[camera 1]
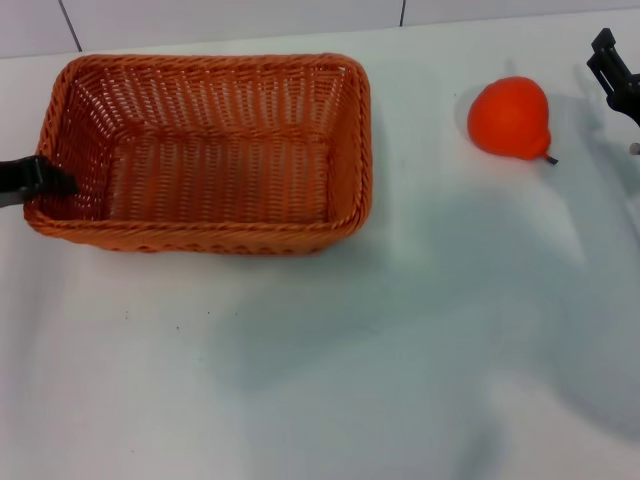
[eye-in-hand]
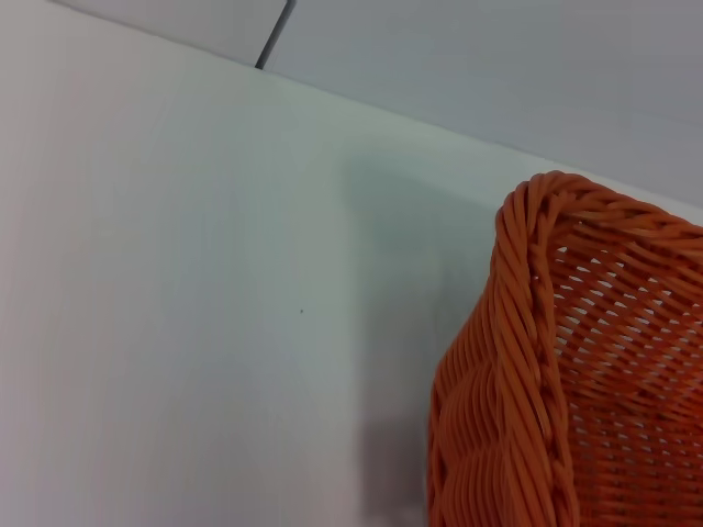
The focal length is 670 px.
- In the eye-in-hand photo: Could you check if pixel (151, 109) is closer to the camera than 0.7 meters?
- yep
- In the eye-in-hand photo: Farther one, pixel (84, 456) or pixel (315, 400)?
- Pixel (315, 400) is further away.
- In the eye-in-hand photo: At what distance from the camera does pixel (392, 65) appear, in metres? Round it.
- Its depth is about 0.35 meters.
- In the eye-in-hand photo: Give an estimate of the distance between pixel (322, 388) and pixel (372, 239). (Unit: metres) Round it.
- roughly 0.09 meters
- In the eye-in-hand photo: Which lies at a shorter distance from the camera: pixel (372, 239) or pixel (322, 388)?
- Pixel (322, 388) is in front.
